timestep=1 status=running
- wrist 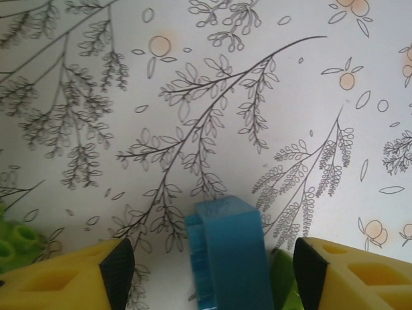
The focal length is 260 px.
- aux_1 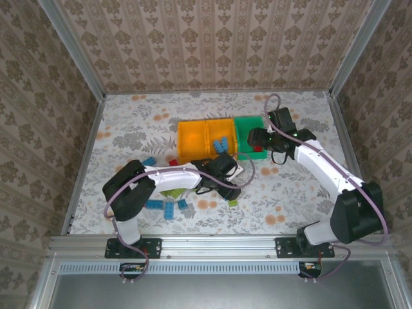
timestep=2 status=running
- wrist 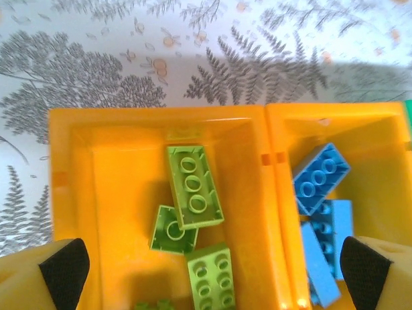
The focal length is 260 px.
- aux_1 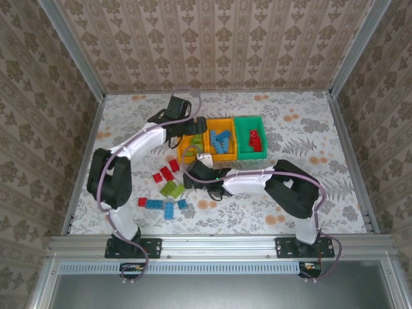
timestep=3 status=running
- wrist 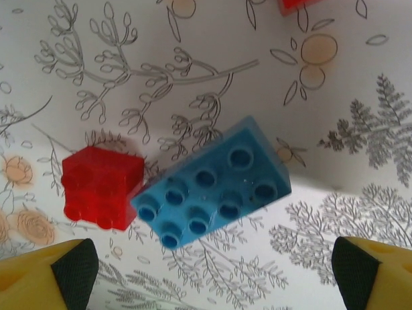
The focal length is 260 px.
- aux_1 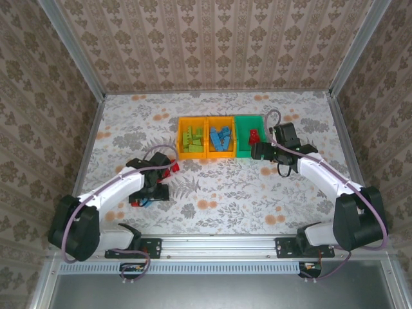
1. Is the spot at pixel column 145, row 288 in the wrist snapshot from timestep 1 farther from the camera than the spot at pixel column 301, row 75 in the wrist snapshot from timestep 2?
No.
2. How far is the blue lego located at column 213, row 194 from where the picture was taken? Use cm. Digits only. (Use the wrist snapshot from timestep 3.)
10.6
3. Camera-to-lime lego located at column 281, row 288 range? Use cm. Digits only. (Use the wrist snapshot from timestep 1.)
11.1
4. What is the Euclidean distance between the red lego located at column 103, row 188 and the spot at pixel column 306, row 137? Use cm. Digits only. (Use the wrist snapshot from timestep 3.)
9.1
